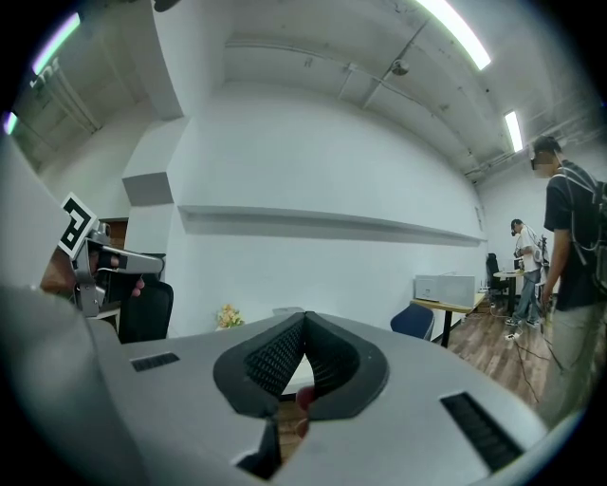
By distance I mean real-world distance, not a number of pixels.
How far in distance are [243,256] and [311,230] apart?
527 millimetres

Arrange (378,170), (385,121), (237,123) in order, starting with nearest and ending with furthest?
1. (237,123)
2. (378,170)
3. (385,121)

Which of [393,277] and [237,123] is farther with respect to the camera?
[393,277]

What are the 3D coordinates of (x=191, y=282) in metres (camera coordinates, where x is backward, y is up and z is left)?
(-0.810, -0.268, 0.775)

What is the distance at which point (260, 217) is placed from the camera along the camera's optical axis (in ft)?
3.27

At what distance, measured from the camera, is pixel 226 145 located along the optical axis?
33.70 inches

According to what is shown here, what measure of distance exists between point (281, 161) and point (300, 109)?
0.73 metres

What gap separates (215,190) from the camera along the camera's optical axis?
31.32 inches

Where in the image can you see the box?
(287,310)

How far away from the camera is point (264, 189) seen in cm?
87.1

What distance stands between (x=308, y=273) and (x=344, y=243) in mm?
380

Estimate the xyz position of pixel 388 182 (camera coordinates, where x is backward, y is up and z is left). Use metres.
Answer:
(-1.164, 0.560, -0.775)

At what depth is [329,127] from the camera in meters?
1.12

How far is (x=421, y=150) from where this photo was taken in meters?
1.52

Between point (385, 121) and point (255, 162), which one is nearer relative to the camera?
point (255, 162)

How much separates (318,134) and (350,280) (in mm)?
1263

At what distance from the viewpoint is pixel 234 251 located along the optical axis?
0.92m

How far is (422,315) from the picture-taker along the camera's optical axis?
70.5 centimetres
